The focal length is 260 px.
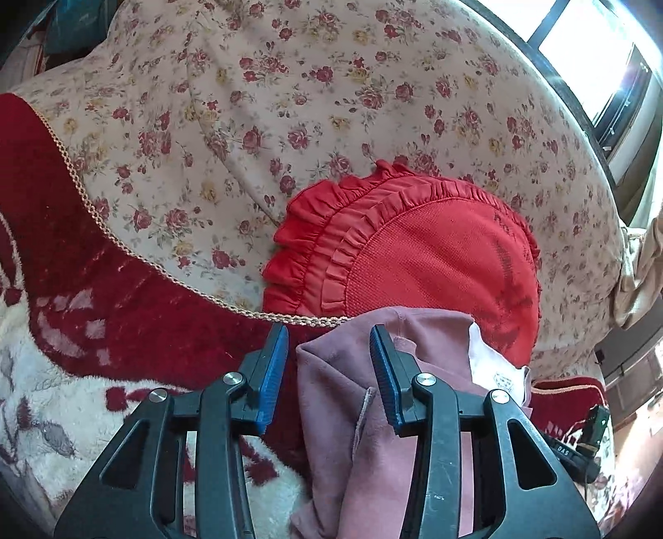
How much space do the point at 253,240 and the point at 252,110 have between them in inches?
6.36

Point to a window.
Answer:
(580, 42)

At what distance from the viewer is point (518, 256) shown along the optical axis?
9.38 inches

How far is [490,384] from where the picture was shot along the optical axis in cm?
20.1

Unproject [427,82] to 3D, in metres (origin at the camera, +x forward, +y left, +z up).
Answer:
(0.257, -0.134, 0.254)

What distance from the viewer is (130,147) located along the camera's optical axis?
22.5 centimetres

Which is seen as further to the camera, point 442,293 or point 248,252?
point 248,252

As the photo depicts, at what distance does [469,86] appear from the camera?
0.834 feet

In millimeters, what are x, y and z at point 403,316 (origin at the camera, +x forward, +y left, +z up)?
(184, -56, -34)

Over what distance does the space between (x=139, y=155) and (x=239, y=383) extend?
1.073 ft

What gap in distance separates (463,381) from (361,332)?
10.6cm

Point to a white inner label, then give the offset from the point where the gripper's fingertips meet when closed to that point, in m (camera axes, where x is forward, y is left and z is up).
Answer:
(492, 368), offset (0.081, -0.171, -0.067)

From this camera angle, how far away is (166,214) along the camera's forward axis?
26.0 centimetres

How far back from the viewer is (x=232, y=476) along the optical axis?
4.3 cm

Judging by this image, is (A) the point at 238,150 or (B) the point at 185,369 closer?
(B) the point at 185,369

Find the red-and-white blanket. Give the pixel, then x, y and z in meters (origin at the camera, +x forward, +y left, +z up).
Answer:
(124,331), at (0.145, 0.155, -0.047)

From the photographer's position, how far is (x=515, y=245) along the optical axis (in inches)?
9.45

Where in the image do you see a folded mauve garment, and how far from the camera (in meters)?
(373, 422), 0.122 meters

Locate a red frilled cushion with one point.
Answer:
[419,257]

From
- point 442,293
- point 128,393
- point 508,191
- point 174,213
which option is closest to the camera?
point 128,393

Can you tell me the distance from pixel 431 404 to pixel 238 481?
0.058 m

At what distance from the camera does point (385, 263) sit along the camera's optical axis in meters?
0.214
